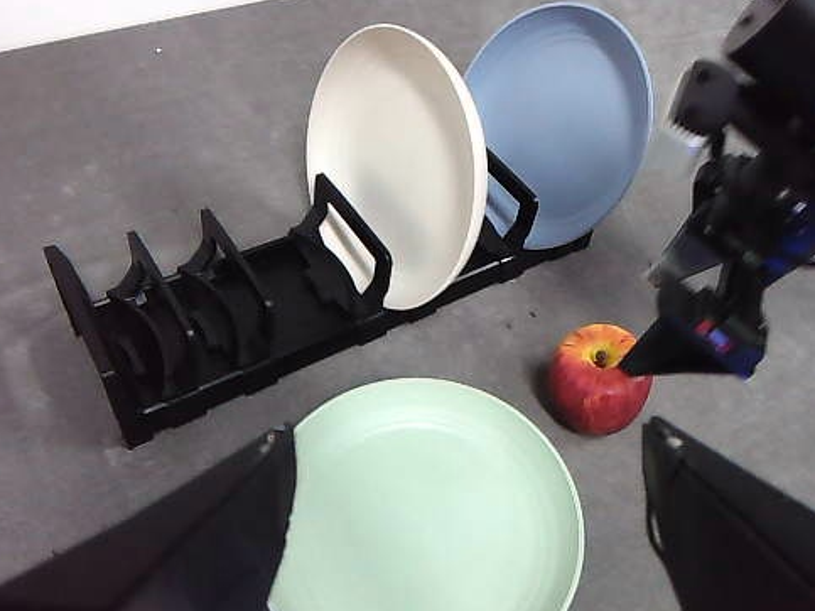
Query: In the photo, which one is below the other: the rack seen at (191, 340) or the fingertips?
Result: The fingertips
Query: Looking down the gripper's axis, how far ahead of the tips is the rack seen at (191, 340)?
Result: Roughly 32.4 centimetres
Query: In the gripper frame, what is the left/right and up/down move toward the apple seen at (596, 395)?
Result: Right 8.5 centimetres, then down 17.7 centimetres
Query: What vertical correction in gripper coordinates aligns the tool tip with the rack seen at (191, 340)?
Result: Down 12.5 centimetres
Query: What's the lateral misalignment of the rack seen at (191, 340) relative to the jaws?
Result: Left 17.5 centimetres
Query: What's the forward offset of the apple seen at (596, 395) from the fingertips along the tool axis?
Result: Roughly 34.7 centimetres
